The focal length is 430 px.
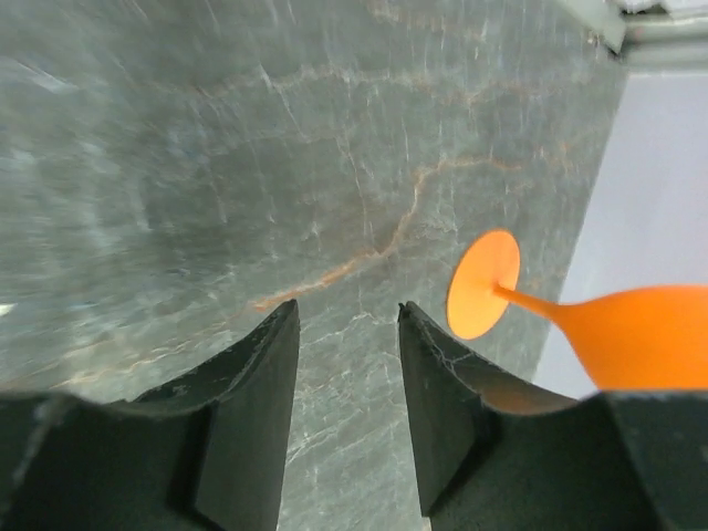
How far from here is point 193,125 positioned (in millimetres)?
140

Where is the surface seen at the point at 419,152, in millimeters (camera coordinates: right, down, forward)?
(32, -56, 209)

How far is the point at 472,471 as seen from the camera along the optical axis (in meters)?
0.065

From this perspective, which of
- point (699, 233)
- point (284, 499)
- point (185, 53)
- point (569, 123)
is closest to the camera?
point (185, 53)

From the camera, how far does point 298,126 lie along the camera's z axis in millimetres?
164

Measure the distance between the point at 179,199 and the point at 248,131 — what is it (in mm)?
34

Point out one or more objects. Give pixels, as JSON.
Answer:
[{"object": "orange glass", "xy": [632, 332]}]

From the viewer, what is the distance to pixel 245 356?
3.81 inches

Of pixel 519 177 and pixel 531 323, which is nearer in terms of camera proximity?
pixel 519 177

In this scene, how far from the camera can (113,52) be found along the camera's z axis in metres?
0.121

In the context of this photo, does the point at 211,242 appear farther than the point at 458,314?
No

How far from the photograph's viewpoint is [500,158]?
25.3cm

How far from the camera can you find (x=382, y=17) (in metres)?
0.173

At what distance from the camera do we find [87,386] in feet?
0.470

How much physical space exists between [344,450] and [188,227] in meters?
0.158

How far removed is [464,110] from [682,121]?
0.791 ft

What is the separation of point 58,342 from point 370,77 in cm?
14.9

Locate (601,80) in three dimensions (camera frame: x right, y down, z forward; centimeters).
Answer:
(17.5, -13.2, 30.3)
